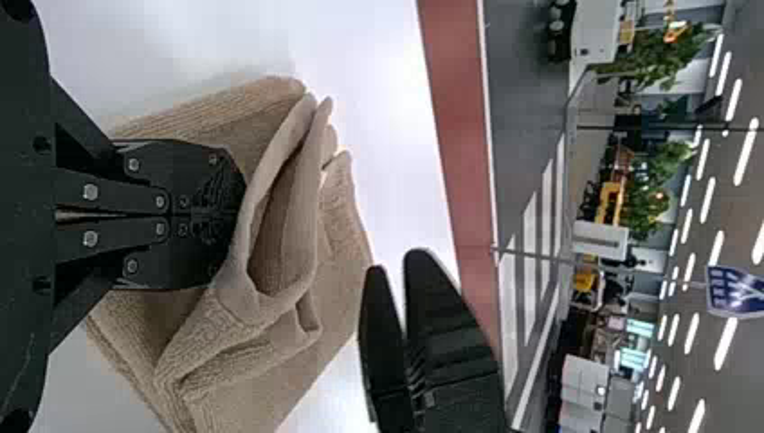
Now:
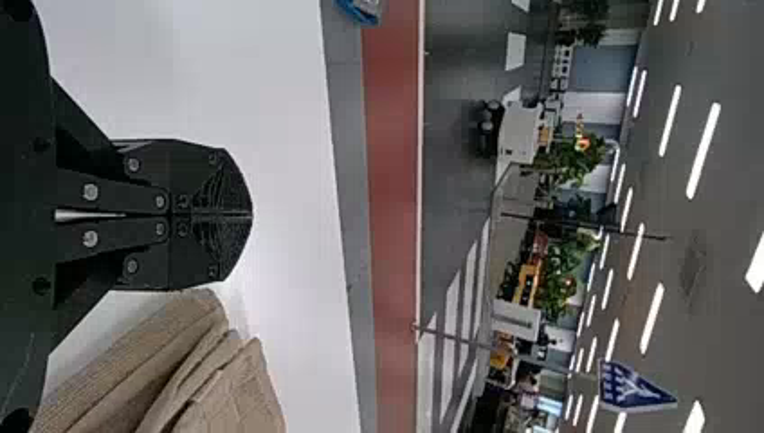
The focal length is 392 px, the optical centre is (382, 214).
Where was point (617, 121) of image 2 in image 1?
[719, 2]
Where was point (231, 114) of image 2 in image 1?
out of view
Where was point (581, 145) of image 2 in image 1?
[672, 35]
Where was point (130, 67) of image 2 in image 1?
out of view
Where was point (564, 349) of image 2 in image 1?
[655, 269]
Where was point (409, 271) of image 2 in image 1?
[483, 192]
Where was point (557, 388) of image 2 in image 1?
[648, 310]
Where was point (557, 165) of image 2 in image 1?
[642, 64]
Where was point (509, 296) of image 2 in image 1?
[590, 217]
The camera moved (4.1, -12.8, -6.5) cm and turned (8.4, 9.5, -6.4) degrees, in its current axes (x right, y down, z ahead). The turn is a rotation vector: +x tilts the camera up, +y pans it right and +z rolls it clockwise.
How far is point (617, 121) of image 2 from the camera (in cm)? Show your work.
Match in image 1: (719, 2)
Lens distortion: small
Without the rotation = (719, 2) rotated by (-8.4, -9.5, 6.4) degrees = (620, 119)
Disparity in x = 620 − 617 = 3 px, too small to triangulate
Depth ≈ 1375.2 cm
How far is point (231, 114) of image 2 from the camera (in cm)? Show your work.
Match in image 1: out of view, so can't triangulate
Depth ≈ 33.9 cm
